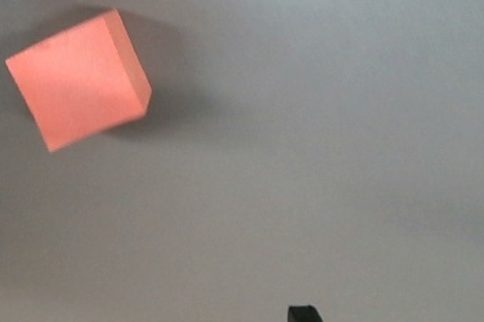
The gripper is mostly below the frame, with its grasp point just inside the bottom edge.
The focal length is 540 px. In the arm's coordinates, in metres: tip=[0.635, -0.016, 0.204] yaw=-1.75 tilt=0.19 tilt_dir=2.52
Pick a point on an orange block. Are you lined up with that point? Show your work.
Orange block: pixel (82, 79)
Where the gripper would land: (172, 122)
Error right in the picture ~ -0.047 m
Error up in the picture ~ 0.042 m
Picture right, in the arm's axes = (cos(yaw), sin(yaw)) = (cos(-1.75), sin(-1.75)) = (-0.178, -0.984)
Picture up, in the arm's axes = (-sin(yaw), cos(yaw)) = (0.984, -0.178)
Move = error right * picture right + error up * picture up = -0.047 * (-0.178, -0.984) + 0.042 * (0.984, -0.178) = (0.050, 0.039) m
Target = tip + move = (0.635, -0.016) + (0.050, 0.039) = (0.685, 0.023) m
Length of the move = sqrt(0.050**2 + 0.039**2) = 0.063 m
Lined up (within 0.02 m)? 0.063 >= 0.02, so no
